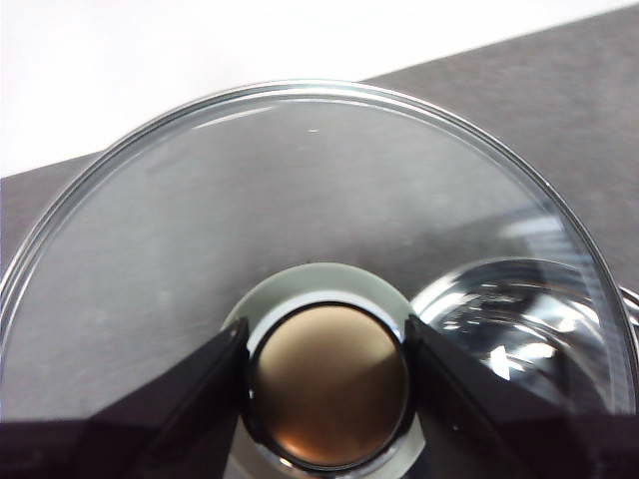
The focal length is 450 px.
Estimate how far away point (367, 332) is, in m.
0.108
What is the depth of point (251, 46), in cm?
57.9
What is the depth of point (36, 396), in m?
0.439
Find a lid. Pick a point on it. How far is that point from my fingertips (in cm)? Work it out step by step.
Where the fingertips would meet: at (326, 331), depth ≈ 13.3 cm
Lid: at (254, 182), depth ≈ 54.3 cm
Forward = object depth - fingertip depth = 54.3 - 13.3 = 41.0 cm
Right of the fingertips ≈ -8.7 cm
Down from the fingertips ≈ -9.6 cm
Total distance = √(forward² + right² + down²) = √(41.0² + (-8.7)² + (-9.6)²) = 43.0 cm
